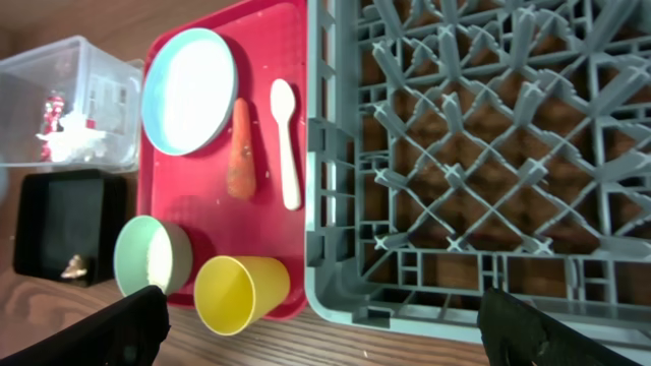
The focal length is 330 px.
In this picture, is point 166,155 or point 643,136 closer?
point 643,136

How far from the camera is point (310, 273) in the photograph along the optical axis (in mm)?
266

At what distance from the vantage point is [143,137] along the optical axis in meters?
0.512

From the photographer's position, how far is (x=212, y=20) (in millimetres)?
472

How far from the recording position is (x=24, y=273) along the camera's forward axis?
1.984 ft

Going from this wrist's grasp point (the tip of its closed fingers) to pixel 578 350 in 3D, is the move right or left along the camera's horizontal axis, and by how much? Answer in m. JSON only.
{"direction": "right", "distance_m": 0.047}

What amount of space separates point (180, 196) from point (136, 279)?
0.442 ft

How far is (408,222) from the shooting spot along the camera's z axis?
1.072 feet

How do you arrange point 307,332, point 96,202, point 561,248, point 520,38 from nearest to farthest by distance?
point 520,38 < point 561,248 < point 307,332 < point 96,202

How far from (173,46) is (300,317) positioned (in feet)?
1.405

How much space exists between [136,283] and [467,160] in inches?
18.40

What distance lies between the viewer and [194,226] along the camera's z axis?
0.461 meters

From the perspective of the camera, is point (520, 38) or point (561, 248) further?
point (561, 248)

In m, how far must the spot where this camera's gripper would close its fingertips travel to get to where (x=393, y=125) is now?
0.218

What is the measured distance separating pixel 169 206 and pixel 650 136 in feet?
1.753

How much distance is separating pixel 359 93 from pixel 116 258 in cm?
40.6

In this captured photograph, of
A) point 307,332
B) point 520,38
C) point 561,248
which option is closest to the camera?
point 520,38

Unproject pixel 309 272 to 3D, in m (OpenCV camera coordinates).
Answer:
(-0.010, 0.073, 0.267)

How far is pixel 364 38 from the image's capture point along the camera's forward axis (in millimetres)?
365

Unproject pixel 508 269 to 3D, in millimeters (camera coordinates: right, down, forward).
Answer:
(162, 77, 287)

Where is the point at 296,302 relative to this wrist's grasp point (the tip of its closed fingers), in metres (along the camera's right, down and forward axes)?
(-0.029, 0.100, 0.276)

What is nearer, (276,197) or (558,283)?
(558,283)

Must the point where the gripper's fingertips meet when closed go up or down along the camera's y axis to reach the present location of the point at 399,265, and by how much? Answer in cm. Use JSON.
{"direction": "down", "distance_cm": 4.5}

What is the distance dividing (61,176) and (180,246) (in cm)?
34.8

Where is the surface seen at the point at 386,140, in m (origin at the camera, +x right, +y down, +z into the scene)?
(0.066, -0.044, 0.346)

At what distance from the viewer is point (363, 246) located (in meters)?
0.342

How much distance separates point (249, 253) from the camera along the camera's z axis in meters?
0.414
